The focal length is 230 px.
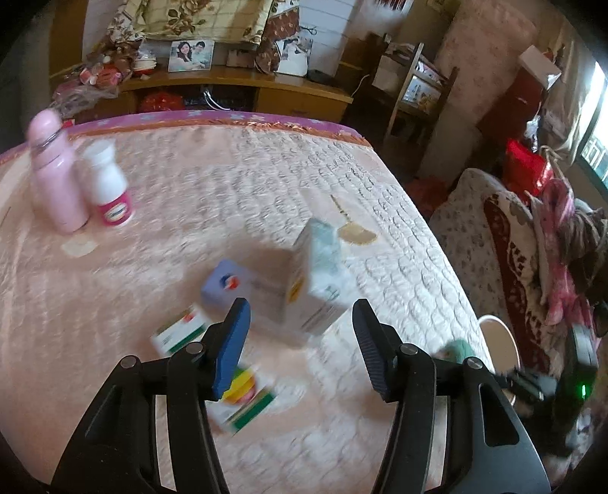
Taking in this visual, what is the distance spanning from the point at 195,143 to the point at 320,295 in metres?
0.38

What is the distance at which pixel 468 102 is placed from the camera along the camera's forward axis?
39.79 inches

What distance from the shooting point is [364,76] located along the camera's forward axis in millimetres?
1196

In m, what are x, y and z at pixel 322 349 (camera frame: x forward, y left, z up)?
(0.212, -0.020, -0.098)

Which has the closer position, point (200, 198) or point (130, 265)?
point (130, 265)

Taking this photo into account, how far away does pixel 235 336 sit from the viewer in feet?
0.28

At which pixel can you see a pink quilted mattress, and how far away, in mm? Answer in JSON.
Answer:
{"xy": [228, 182], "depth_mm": 326}

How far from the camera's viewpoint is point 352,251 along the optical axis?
30.4 cm

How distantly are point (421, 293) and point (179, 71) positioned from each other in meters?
1.43

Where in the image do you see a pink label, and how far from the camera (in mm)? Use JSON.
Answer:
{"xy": [116, 211], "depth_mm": 207}

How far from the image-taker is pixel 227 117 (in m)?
0.47

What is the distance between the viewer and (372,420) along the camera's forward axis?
174mm

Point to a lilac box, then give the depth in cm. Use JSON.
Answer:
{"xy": [235, 288], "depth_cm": 20.7}

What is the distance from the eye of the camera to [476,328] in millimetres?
277

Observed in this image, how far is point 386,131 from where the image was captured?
1.13 meters

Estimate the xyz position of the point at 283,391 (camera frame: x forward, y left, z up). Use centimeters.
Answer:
(17.8, 1.5, -12.6)

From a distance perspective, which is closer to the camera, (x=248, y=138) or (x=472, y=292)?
(x=248, y=138)

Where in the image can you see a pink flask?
(53,171)

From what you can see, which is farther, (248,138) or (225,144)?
(248,138)

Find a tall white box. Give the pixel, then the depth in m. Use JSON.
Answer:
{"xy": [317, 277], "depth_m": 0.171}

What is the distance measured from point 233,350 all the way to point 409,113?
147.7 cm

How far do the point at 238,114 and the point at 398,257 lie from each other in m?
0.48
